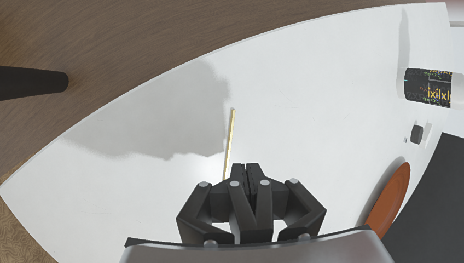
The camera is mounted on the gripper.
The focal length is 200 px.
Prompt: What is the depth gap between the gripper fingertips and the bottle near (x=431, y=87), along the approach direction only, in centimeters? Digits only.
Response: 8.0

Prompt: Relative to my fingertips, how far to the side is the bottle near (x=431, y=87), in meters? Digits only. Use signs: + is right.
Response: +0.284

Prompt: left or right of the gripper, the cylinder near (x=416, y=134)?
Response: right

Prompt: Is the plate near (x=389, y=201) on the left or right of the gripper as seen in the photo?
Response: right

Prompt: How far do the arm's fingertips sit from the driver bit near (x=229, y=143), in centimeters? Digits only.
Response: 3.3

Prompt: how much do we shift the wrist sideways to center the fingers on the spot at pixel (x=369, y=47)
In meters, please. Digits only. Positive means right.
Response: +0.168

